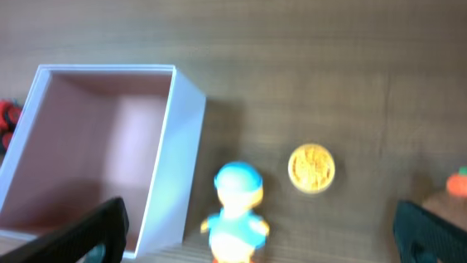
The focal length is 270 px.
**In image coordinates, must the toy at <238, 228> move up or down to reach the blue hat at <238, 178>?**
Up

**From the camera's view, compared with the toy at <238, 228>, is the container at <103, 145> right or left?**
Left

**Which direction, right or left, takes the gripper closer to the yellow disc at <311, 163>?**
Right

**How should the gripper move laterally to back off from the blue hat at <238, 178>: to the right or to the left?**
Right

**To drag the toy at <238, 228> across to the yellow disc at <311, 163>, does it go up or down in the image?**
Up

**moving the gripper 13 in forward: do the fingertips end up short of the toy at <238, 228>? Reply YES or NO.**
NO

